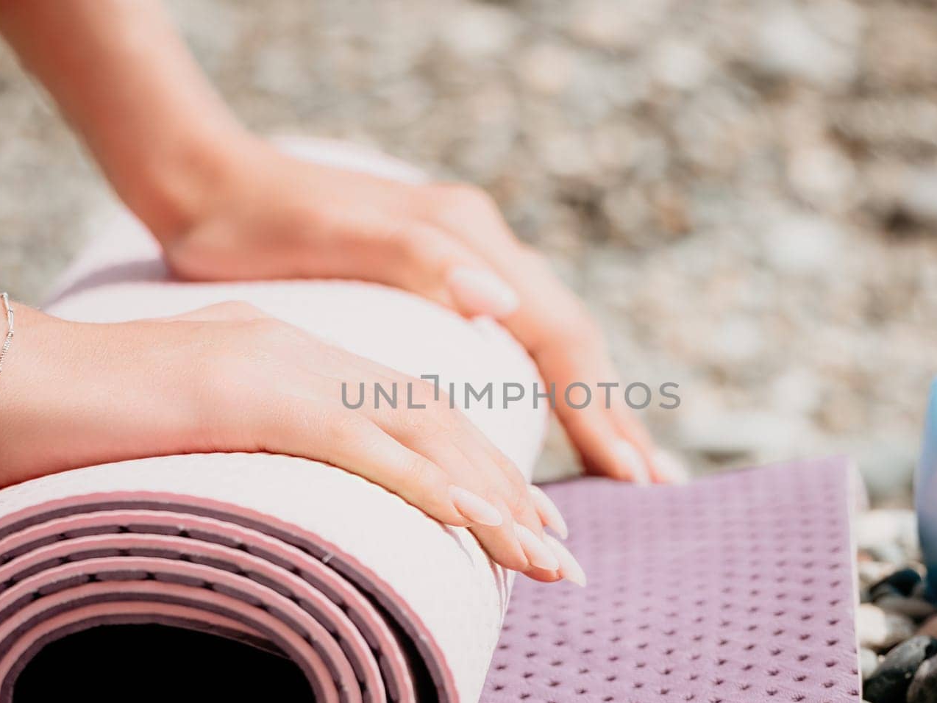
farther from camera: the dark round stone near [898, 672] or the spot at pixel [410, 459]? The dark round stone near [898, 672]
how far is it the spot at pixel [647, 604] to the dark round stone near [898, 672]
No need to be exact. Roughly 83 millimeters
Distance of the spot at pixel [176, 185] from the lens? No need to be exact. Roughly 592 millimeters
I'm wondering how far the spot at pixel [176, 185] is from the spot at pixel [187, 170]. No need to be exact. Roughly 7 millimeters
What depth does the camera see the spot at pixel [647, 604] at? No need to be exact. Roughly 546 millimeters
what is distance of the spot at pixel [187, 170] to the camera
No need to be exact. Roughly 593 millimeters
